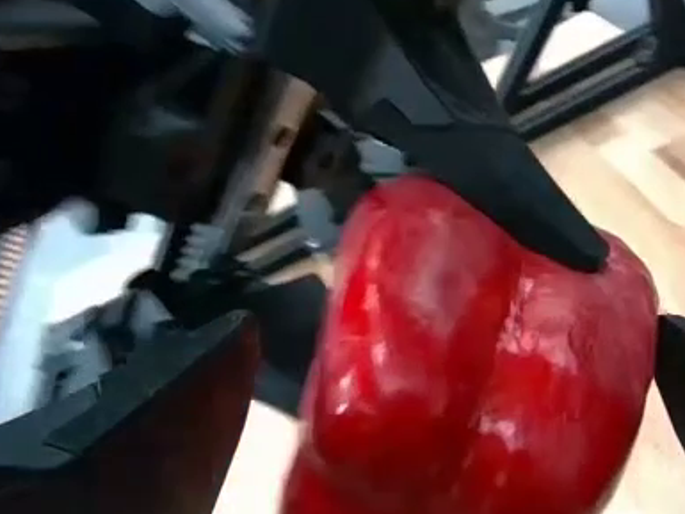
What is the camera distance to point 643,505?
31.9 cm

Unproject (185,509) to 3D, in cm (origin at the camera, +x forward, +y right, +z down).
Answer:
(8.4, -2.1, 3.5)

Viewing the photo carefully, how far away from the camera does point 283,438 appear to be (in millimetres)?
479

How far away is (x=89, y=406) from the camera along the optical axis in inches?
2.85

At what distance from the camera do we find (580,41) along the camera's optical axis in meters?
0.617

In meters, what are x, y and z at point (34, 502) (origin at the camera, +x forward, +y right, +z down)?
(0.056, -0.027, 0.022)

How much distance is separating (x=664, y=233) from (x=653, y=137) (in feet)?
0.388

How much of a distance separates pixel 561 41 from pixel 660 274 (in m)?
0.348

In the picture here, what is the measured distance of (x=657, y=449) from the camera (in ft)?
1.091

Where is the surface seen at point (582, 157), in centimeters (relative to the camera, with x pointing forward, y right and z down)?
(51.9, 22.7, -9.4)

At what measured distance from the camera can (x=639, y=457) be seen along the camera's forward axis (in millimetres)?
335

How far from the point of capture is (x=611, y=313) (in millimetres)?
99

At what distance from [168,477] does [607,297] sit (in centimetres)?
7.7

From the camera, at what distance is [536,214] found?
0.354 ft

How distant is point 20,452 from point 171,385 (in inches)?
0.75

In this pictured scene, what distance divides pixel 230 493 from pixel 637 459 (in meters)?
0.305

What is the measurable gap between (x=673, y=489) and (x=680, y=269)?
0.162 metres

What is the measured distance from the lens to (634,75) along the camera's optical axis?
0.539 meters
